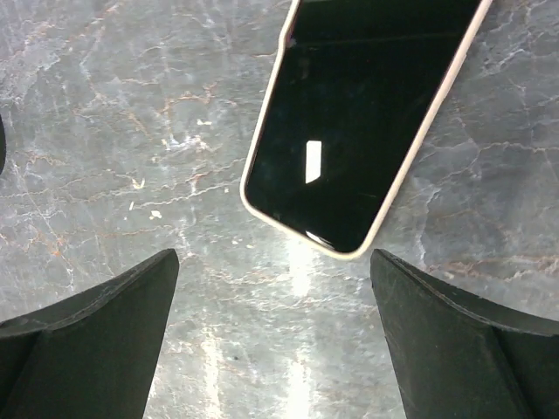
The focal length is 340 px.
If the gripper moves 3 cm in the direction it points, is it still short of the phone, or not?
Yes.
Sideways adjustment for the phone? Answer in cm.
right 4.2
